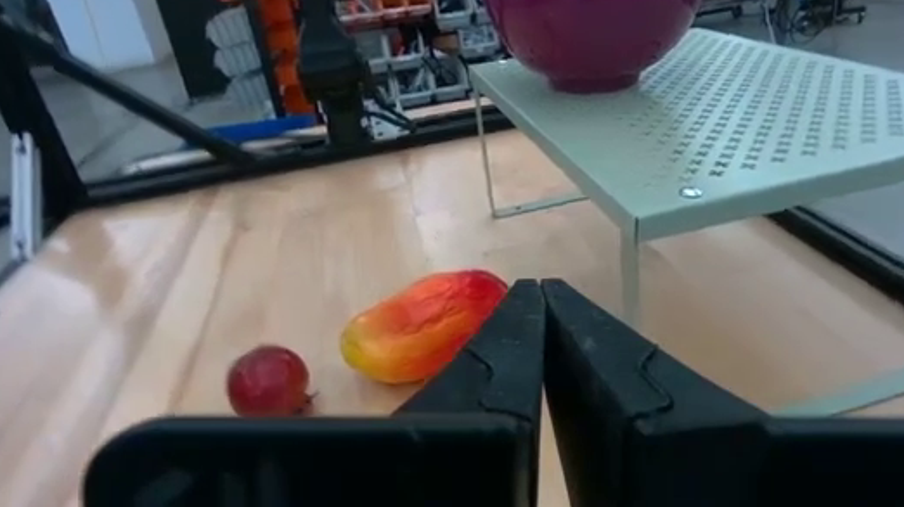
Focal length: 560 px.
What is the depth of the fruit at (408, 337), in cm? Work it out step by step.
Actual size ~ 11.2 cm
Edge pixels: (356, 368), (502, 283)
Apparent size = sqrt((502 - 356)**2 + (368 - 283)**2) = 169 px
Depth = focal length * actual size / apparent size = 560 * 11.2 / 169 = 37.1 cm
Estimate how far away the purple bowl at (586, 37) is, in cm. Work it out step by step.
Actual size ~ 11.9 cm
Edge pixels: (502, 38), (689, 26)
Apparent size = sqrt((689 - 502)**2 + (38 - 26)**2) = 187 px
Depth = focal length * actual size / apparent size = 560 * 11.9 / 187 = 35.6 cm
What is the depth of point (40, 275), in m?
0.574
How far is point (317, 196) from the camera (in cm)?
67.3
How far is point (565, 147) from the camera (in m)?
0.304
